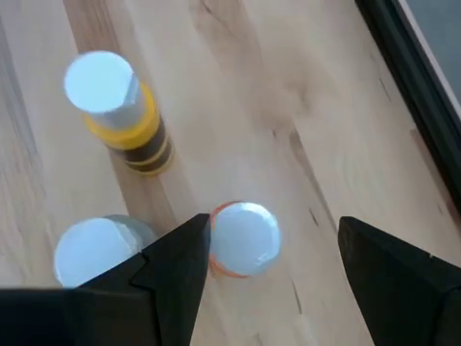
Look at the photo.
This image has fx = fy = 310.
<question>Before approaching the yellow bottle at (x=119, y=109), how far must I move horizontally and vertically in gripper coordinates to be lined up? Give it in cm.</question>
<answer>left: 6.1; up: 3.7</answer>
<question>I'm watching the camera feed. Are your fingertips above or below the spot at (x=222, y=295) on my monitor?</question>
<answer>above</answer>
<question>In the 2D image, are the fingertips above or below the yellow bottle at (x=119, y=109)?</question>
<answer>below</answer>
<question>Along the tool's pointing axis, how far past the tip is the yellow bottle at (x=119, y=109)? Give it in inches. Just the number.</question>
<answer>1.1</answer>
